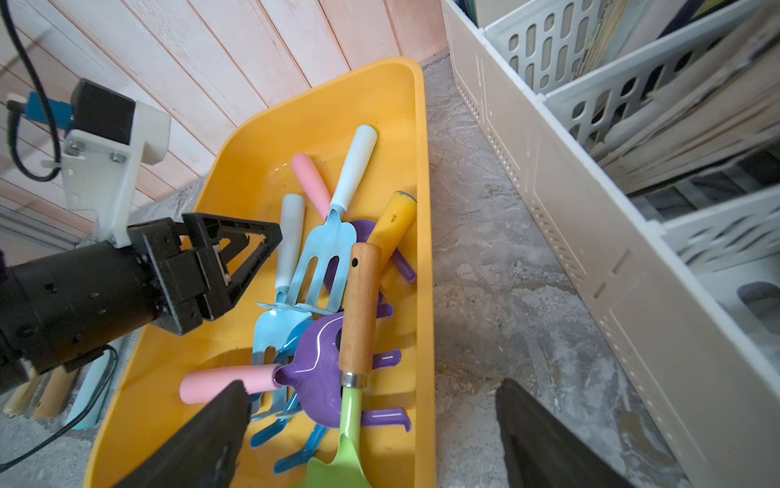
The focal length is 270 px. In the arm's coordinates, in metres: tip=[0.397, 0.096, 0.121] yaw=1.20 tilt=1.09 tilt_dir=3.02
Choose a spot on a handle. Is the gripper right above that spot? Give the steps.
Handle: at (364, 141)
Spot straight below the gripper: (447, 411)
Offset right in the picture ≈ -0.048 m
Offset up in the picture ≈ 0.230 m
Picture right, in the arm's axes = (cos(yaw), sin(yaw)) = (cos(1.20), sin(1.20)) = (0.362, 0.932)
Picture up, in the arm's axes = (-sin(yaw), cos(yaw)) = (-0.932, 0.362)
Move = offset right · picture right + offset up · picture up = -0.048 · (0.362, 0.932) + 0.230 · (-0.932, 0.362) = (-0.232, 0.039) m
Target = tip + move = (0.397, 0.096) + (-0.232, 0.039) = (0.165, 0.135) m
Length of the move = √((-0.232)² + 0.039²) = 0.235 m
Lined up (within 0.02 m)? 0.235 ≥ 0.02, so no
